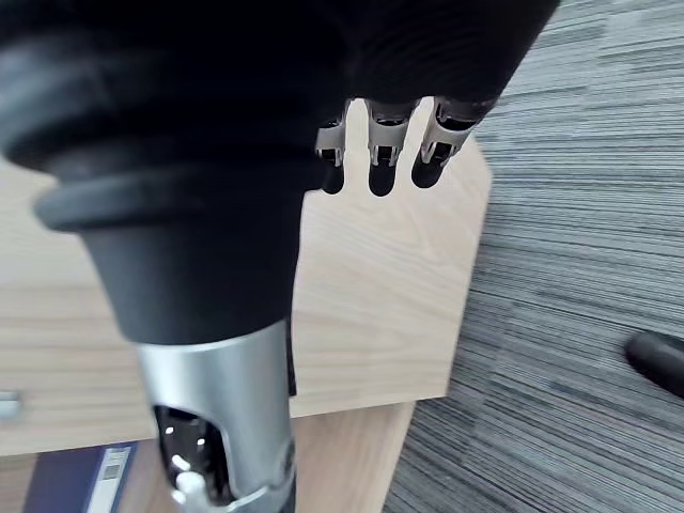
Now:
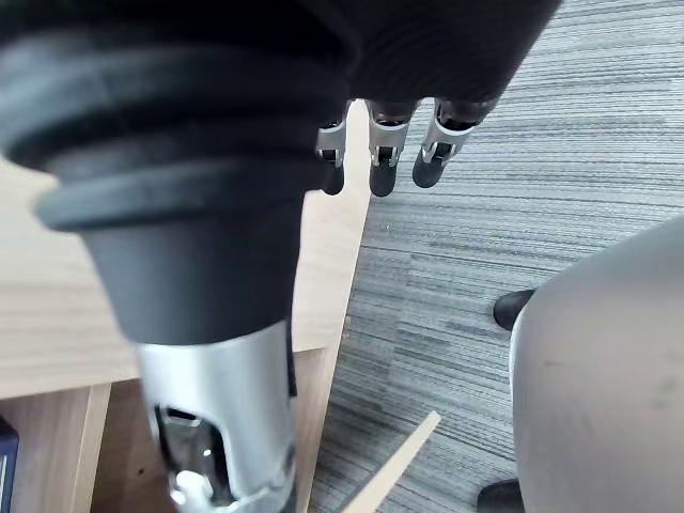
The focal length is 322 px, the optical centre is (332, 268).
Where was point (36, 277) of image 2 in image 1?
hidden
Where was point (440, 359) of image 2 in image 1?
[539, 422]
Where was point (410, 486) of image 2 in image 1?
out of view
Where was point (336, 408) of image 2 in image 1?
[410, 451]
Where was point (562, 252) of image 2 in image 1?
out of view
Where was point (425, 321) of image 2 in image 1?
[524, 376]
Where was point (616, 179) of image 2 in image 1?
out of view
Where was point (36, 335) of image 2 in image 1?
hidden
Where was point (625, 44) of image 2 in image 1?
out of view
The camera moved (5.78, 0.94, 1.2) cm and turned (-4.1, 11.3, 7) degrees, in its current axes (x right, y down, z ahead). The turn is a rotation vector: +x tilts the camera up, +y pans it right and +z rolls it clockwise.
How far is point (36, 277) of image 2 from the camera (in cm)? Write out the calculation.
Match in image 1: hidden, so can't triangulate
Depth ≈ 22.2 cm
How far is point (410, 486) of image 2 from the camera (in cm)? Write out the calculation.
Match in image 1: out of view, so can't triangulate
Depth ≈ 58.5 cm
